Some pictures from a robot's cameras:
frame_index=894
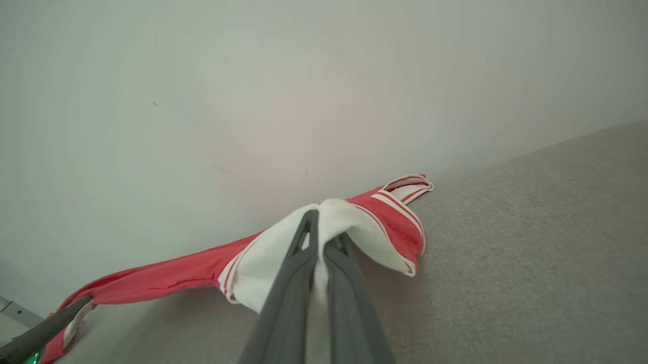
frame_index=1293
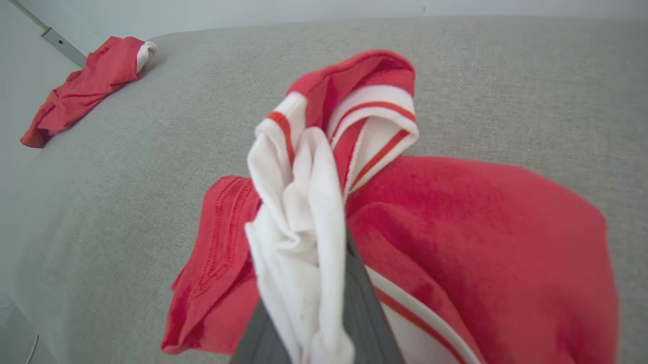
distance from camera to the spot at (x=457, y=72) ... 0.203 m
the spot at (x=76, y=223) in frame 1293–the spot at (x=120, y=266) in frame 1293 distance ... 0.104 m
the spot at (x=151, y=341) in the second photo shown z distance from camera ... 0.174 m
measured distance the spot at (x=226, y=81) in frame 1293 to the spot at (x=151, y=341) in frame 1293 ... 0.265 m
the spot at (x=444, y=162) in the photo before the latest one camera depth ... 0.458 m
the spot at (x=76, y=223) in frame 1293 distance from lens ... 0.260 m
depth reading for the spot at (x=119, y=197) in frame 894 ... 0.580 m
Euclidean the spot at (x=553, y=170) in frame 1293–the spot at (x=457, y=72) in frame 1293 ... 0.106 m
